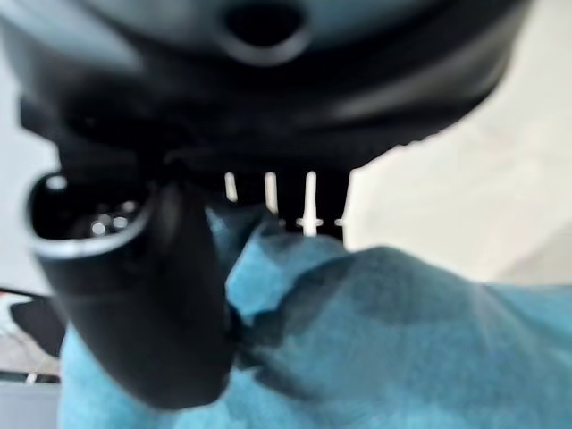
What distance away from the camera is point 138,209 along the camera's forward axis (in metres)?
0.061

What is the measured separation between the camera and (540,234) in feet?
0.884

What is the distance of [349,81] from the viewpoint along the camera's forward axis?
0.168ft

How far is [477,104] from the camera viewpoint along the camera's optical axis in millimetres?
66

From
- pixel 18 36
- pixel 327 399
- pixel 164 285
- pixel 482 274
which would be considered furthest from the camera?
pixel 482 274

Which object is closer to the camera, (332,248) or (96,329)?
(96,329)

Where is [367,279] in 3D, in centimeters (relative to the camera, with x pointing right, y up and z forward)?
(3.1, -2.1, 9.9)

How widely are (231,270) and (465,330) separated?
0.288ft

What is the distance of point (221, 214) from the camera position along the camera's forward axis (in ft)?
0.348

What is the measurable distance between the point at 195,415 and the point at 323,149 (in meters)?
0.106

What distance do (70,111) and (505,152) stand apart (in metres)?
0.411

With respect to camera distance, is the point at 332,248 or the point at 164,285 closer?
the point at 164,285

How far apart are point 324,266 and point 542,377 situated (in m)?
0.083

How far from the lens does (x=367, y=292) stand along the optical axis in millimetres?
97

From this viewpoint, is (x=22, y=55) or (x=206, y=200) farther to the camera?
(x=206, y=200)

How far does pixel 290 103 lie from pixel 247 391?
0.310 feet

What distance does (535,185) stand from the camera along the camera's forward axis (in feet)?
0.930

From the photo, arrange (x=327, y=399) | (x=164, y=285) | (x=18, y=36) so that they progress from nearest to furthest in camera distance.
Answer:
(x=18, y=36), (x=164, y=285), (x=327, y=399)

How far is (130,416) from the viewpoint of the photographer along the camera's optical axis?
0.094 metres

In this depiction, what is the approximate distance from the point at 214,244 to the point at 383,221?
427mm

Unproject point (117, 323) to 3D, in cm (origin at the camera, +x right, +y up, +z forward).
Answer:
(-3.9, -2.3, 6.2)

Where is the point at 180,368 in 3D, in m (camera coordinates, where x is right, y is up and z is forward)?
(-0.030, -0.041, 0.076)

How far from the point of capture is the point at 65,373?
9.9 centimetres
